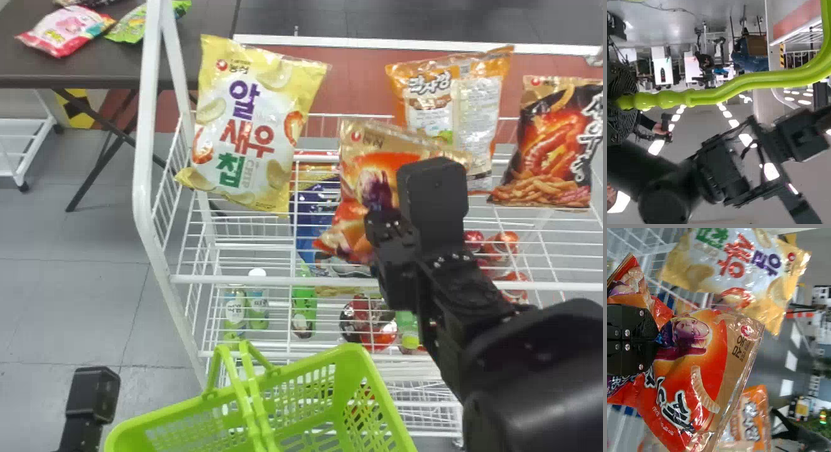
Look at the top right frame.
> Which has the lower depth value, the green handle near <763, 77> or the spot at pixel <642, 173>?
That's the green handle near <763, 77>.
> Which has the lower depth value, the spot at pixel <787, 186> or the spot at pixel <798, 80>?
That's the spot at pixel <798, 80>.
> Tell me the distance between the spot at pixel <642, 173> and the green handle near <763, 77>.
Best guess: 0.243 m.
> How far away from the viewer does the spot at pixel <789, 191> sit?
It's about 0.284 m away.
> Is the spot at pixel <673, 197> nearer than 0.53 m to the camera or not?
yep
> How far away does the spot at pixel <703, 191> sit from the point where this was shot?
I'd estimate 0.309 m.
